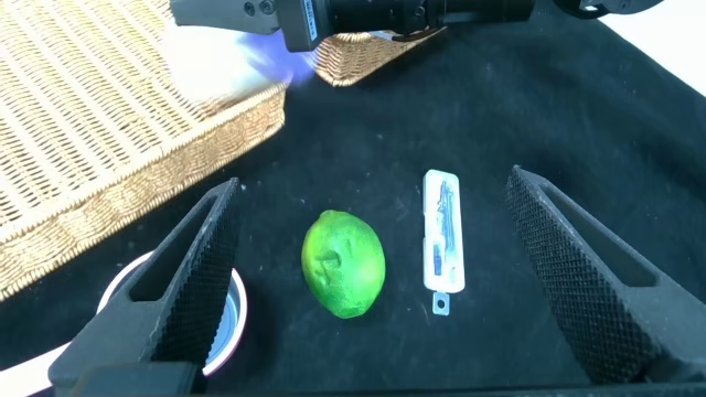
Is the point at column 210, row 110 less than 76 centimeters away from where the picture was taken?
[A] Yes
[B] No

A

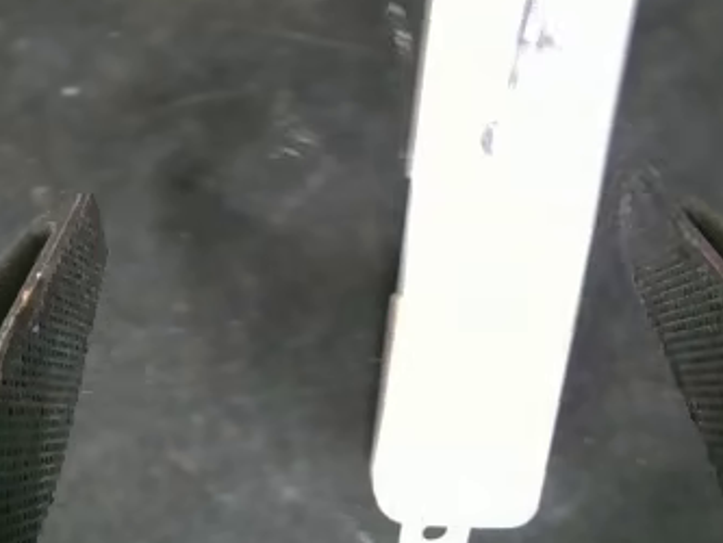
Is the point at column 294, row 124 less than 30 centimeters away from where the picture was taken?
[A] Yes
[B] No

A

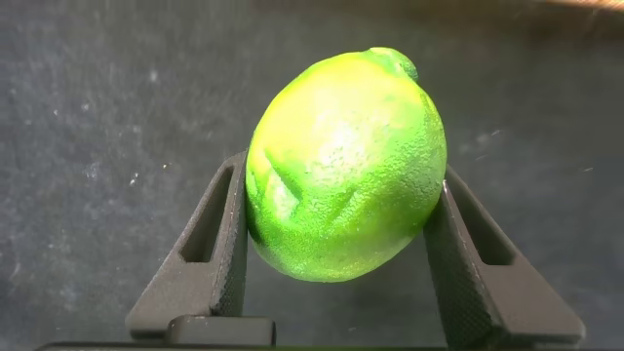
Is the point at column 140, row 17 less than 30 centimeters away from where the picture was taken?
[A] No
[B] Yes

B

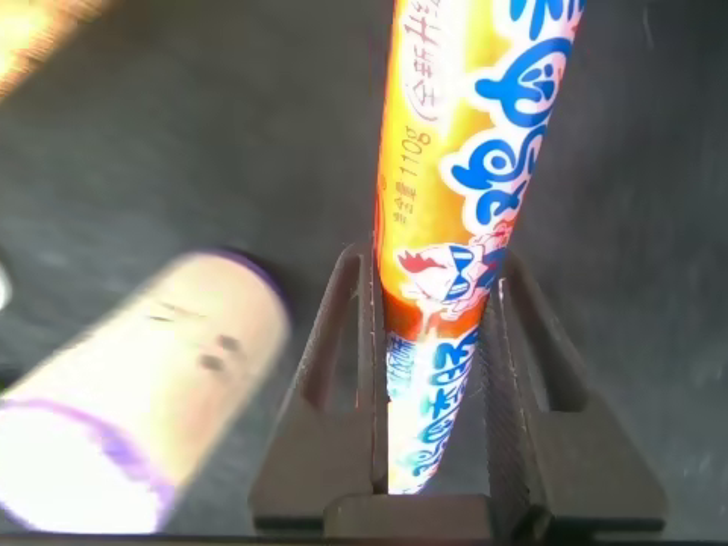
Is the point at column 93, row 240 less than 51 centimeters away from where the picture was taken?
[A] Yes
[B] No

A

